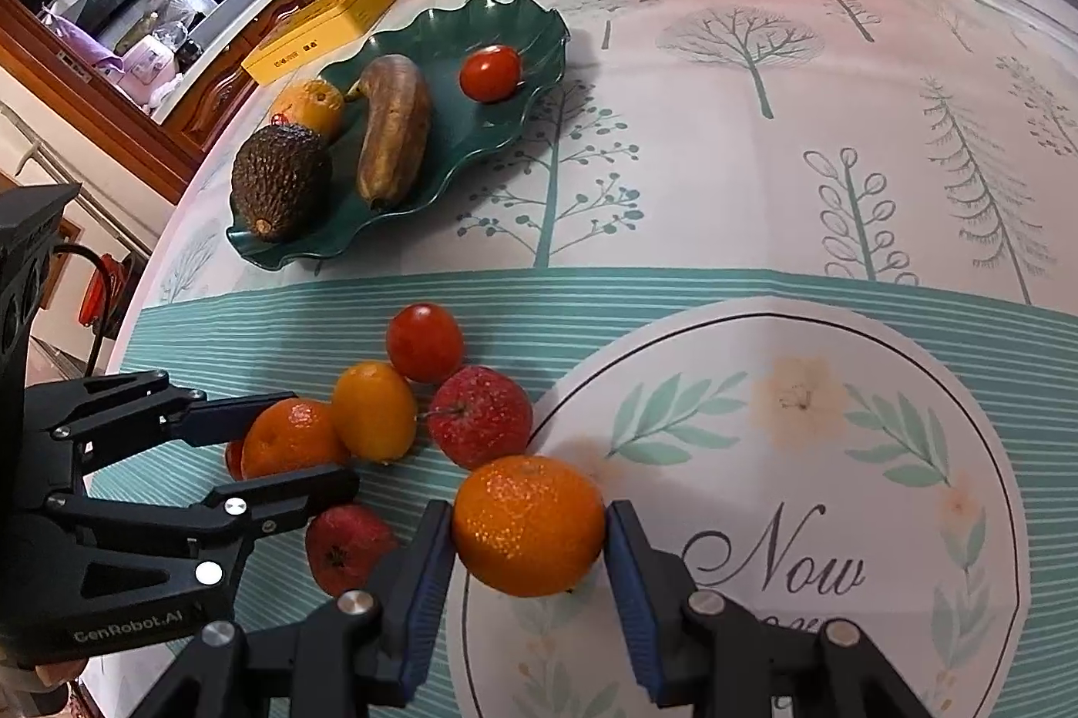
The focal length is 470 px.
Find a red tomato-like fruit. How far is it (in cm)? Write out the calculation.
Location: (421, 337)
Opposite edges: (425, 303), (425, 383)
Apparent span = 383 − 303 = 80 px
Physical span ≈ 2.9 cm
Distance from the camera = focal length × physical span / apparent span = 470 × 2.9 / 80 = 17.0 cm
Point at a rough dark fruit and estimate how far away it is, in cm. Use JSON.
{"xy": [280, 170], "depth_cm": 20.2}
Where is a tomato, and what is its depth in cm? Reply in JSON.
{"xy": [490, 73], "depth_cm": 20.3}
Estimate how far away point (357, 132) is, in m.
0.262
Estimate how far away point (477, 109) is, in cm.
22.7
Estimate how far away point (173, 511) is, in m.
0.104
